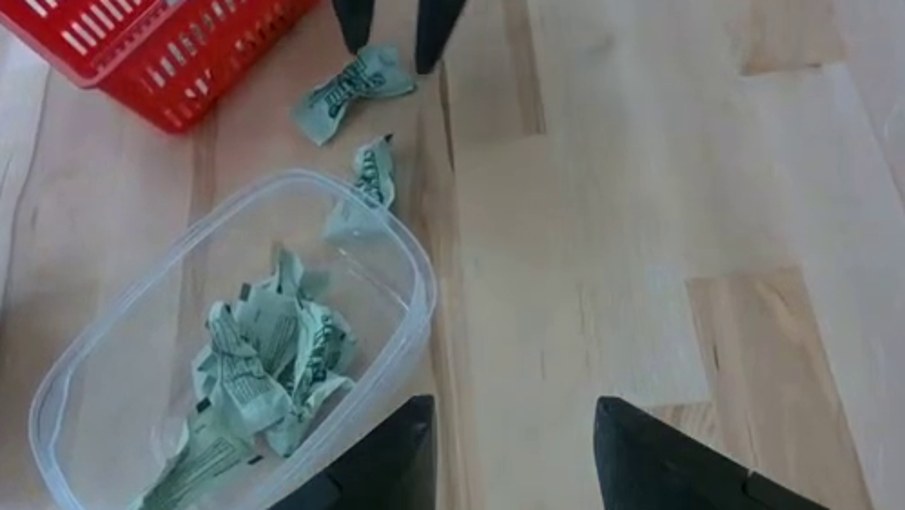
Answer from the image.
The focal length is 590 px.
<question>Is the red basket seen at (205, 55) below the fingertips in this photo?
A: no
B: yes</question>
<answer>A</answer>
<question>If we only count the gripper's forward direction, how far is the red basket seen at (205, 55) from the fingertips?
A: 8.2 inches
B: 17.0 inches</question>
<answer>A</answer>
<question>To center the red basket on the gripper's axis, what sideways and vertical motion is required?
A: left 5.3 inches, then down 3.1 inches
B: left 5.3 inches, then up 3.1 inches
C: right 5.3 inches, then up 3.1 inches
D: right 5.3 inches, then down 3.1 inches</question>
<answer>B</answer>
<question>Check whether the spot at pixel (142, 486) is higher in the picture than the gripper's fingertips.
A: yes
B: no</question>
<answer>B</answer>
